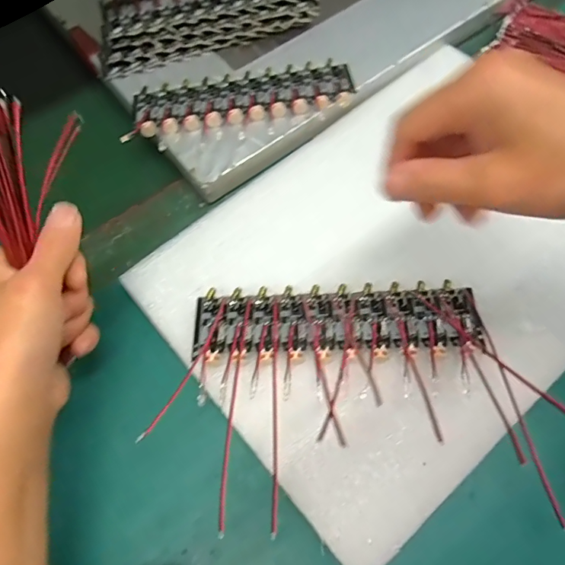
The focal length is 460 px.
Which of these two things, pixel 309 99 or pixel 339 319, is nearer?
pixel 339 319

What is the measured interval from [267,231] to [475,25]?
0.889 ft

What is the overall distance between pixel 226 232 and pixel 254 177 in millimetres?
54

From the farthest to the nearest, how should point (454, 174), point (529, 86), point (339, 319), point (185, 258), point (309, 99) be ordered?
point (309, 99) → point (185, 258) → point (339, 319) → point (454, 174) → point (529, 86)

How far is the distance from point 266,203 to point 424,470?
187 mm

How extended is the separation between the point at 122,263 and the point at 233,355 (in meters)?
0.11

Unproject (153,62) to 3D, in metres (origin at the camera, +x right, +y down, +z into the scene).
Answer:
(-0.104, -0.176, 0.365)

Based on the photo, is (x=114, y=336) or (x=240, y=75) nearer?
(x=114, y=336)

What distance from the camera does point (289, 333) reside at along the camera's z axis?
266mm

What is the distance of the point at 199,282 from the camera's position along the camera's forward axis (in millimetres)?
287

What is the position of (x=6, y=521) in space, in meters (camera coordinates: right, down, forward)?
(-0.111, 0.096, 0.185)

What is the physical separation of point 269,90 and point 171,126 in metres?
0.08

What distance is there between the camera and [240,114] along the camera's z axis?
0.33m

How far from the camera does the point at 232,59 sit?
0.38 m

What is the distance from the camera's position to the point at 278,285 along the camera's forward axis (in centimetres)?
28.1

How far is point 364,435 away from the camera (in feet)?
0.80

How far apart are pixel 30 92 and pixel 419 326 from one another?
72.7 cm

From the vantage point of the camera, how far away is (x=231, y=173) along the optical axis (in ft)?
1.04

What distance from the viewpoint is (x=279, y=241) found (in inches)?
11.52

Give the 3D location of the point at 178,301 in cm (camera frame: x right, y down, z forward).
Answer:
(-6.5, 1.1, 28.5)

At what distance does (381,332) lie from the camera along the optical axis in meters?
0.26

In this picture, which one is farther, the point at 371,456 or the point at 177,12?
the point at 177,12

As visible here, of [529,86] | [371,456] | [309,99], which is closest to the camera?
[529,86]
